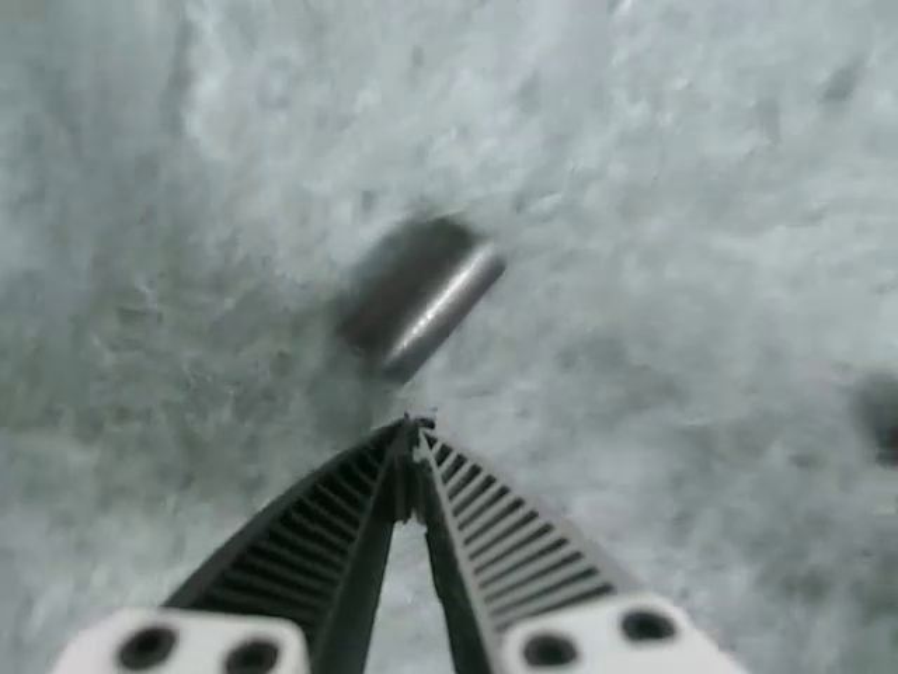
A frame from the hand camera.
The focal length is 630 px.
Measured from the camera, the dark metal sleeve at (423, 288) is 13 centimeters away.
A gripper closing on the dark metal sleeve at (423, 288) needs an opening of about 4 centimeters.
